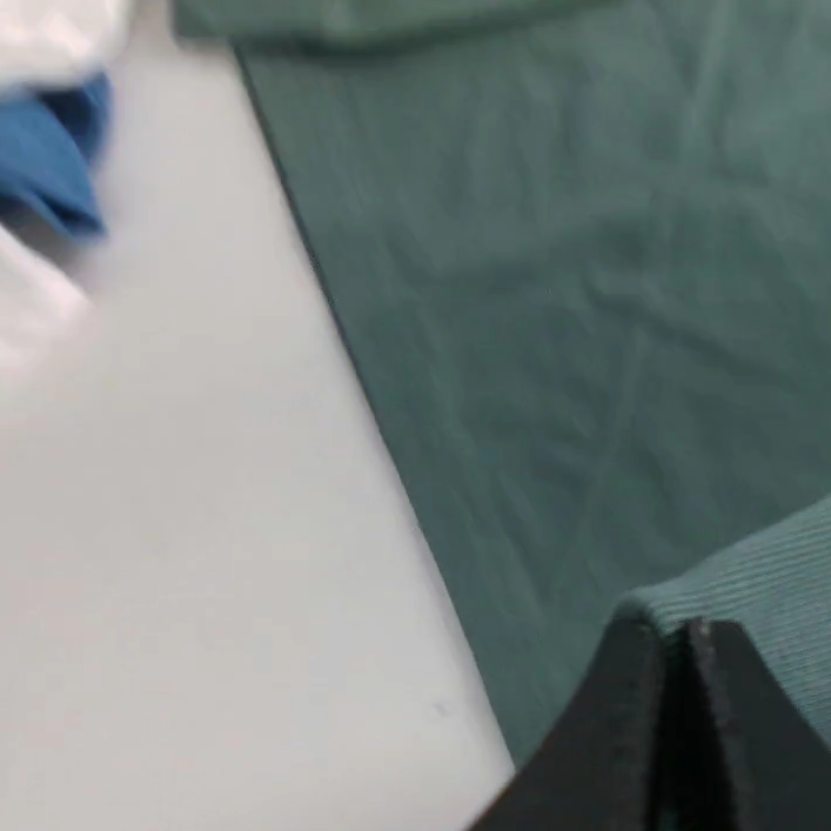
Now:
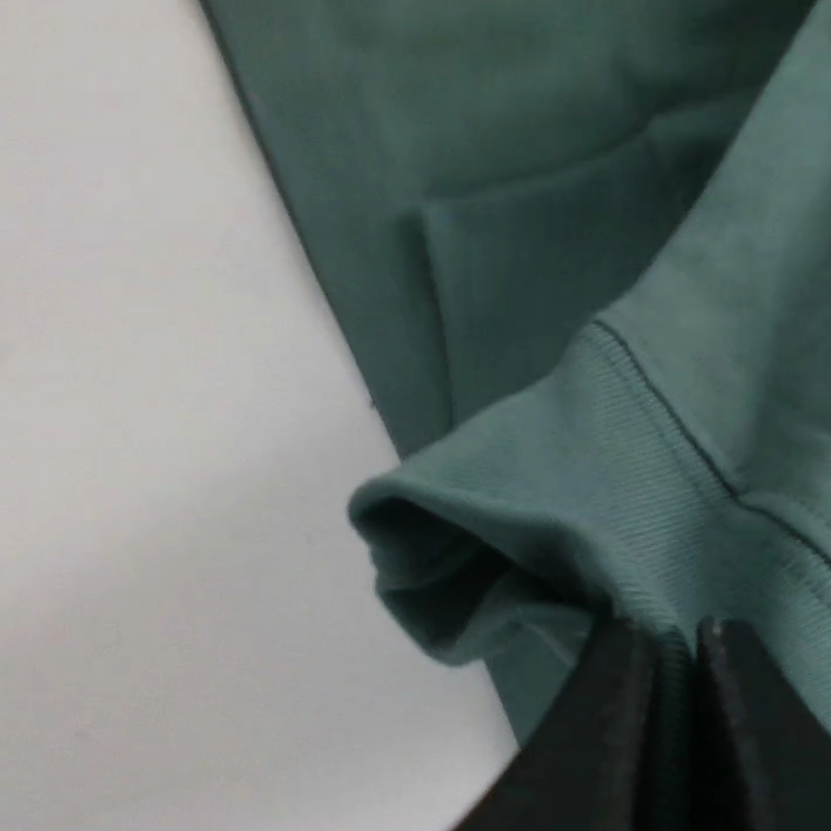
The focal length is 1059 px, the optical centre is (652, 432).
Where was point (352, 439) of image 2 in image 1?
[394, 565]
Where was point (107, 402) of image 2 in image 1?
[214, 533]
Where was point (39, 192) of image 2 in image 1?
[191, 378]
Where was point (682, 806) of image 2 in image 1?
on the gripper
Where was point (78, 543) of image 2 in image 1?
[174, 643]
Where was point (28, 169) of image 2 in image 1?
[186, 362]
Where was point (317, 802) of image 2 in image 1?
out of view
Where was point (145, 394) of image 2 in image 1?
[243, 527]
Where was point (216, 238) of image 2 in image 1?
[313, 412]
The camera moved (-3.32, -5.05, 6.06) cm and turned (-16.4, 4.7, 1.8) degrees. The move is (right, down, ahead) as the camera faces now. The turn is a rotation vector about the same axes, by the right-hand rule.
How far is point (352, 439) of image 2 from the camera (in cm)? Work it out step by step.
In image 1: (394, 565)
Lens distortion: small
Corrected for the turn = (394, 565) rotated by (16.4, -4.7, -1.8) degrees = (298, 269)
Shift in y = 269 - 439 = -170 px
Pixels from centre = 269 - 432 = -163 px
Depth = (focal length × move down - pixels from centre × move ahead) / shift = (1059 × (-5.05) - (-163) × 6.06) / (-170) = (-5347.95 - (-987.78)) / (-170) = -4360.17 / (-170) = 25.6 cm
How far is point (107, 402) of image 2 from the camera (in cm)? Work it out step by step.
In image 1: (214, 533)
Lens distortion: small
Corrected for the turn = (214, 533) rotated by (16.4, -4.7, -1.8) degrees = (101, 241)
Shift in y = 241 - 402 = -161 px
Pixels from centre = 241 - 432 = -191 px
Depth = (focal length × move down - pixels from centre × move ahead) / shift = (1059 × (-5.05) - (-191) × 6.06) / (-161) = (-5347.95 - (-1157.46)) / (-161) = -4190.49 / (-161) = 26.0 cm
